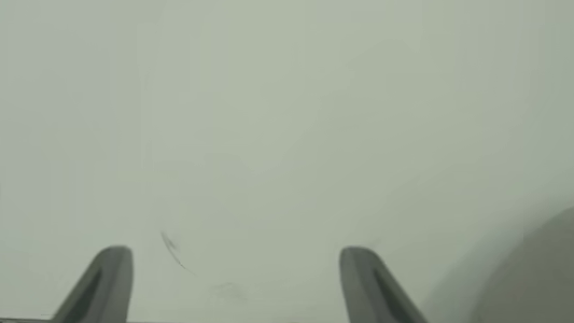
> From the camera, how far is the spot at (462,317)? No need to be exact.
Looking through the camera, the spot at (462,317) is about 79 cm away.
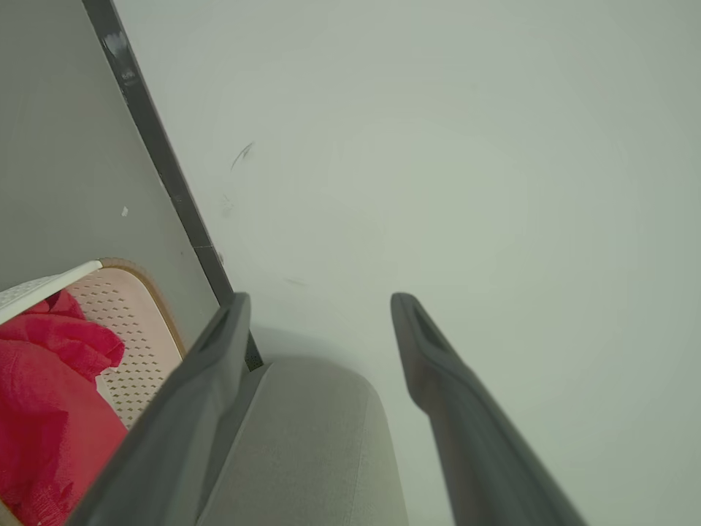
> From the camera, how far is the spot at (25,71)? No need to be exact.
Looking through the camera, the spot at (25,71) is about 39 cm away.
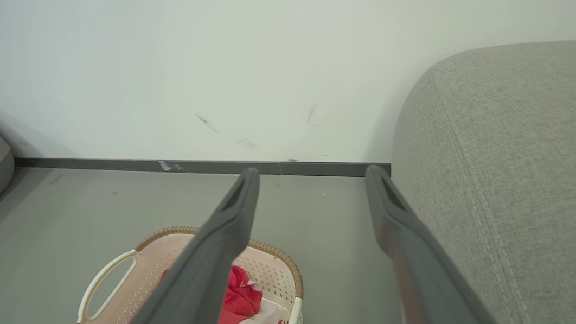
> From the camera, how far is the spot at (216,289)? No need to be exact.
Looking through the camera, the spot at (216,289) is about 7 cm away.
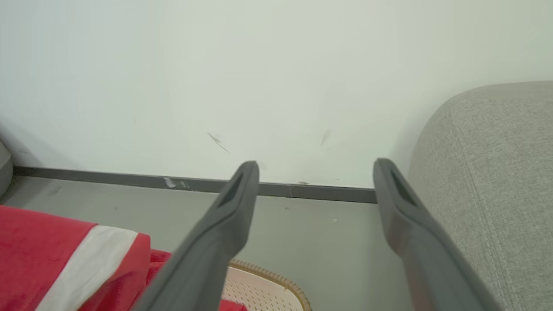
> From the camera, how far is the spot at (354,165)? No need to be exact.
Looking through the camera, the spot at (354,165) is about 60 cm away.
